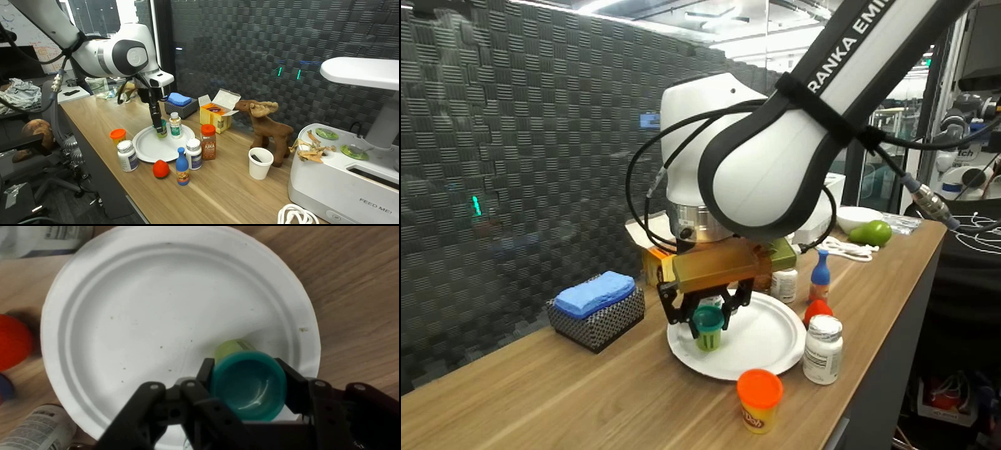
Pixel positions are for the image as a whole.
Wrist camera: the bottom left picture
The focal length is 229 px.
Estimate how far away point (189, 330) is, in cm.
18.9
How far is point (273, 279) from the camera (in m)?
0.15
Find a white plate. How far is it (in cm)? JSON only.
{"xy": [140, 304], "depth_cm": 18.0}
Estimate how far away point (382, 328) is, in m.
0.18
